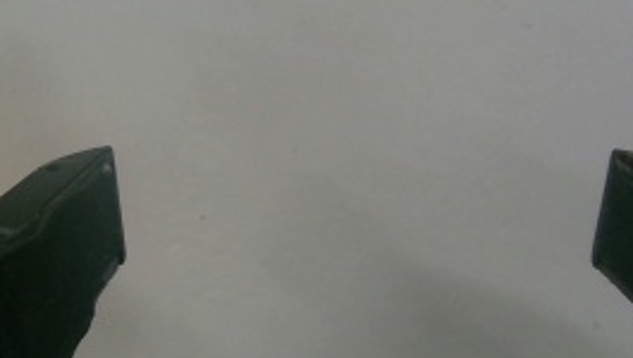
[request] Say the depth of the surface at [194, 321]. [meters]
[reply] 0.134 m.
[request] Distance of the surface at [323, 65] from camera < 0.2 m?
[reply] Yes.
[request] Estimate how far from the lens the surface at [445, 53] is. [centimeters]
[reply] 16.7 cm.
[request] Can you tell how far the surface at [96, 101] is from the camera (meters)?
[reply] 0.159 m.
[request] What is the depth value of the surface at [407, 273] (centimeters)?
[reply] 13.9 cm.
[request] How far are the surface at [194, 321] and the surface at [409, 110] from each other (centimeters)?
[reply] 8.6 cm.
